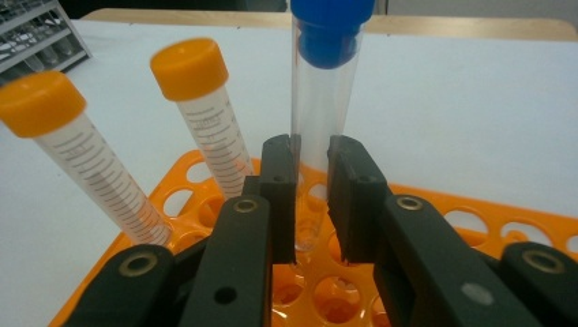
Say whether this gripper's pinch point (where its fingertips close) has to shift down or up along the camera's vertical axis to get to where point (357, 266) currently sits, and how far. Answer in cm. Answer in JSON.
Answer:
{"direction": "down", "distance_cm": 3.5}

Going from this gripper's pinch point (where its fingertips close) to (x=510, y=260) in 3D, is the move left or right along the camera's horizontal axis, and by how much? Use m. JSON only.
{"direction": "right", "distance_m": 0.035}

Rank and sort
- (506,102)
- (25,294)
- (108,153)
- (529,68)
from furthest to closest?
(529,68), (506,102), (25,294), (108,153)

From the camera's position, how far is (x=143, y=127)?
0.933ft

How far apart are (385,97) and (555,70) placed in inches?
5.99

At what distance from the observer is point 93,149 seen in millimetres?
100

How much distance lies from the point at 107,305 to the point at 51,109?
0.216 ft

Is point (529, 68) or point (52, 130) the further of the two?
point (529, 68)

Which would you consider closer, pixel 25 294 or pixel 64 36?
pixel 25 294

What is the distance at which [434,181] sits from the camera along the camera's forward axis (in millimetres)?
199

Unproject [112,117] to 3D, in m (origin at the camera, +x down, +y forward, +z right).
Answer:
(-0.047, 0.302, -0.181)

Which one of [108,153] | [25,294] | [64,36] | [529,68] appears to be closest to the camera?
[108,153]

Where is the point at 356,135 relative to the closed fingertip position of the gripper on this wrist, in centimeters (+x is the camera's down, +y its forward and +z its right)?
(-2.9, 12.7, 4.6)

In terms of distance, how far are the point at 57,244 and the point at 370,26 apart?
1.380 feet

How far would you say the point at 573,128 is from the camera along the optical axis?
0.702 feet

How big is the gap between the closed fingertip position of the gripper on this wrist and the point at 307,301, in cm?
4.7

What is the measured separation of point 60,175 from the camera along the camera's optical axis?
0.253 metres

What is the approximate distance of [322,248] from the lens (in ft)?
0.418

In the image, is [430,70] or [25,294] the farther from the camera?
[430,70]

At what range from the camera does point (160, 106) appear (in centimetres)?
30.5

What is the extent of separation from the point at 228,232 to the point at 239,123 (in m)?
0.215

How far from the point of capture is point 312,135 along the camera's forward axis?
7.3 centimetres

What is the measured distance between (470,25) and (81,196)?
469 mm

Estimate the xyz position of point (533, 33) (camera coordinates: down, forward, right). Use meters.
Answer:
(-0.152, 0.344, 0.286)

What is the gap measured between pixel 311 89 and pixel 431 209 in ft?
0.136

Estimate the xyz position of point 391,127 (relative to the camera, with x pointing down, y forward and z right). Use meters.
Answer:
(-0.029, 0.240, 0.084)

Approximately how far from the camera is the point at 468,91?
258 millimetres
